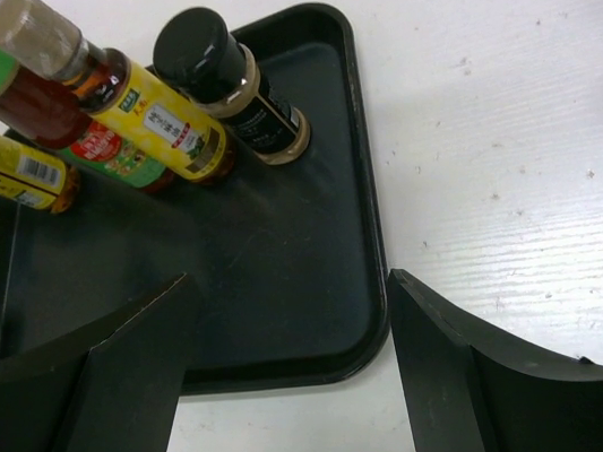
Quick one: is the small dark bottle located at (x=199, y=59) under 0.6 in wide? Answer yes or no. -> No
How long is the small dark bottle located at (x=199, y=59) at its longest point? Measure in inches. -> 4.3 in
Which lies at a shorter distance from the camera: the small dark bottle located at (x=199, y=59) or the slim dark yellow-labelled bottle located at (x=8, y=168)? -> The small dark bottle
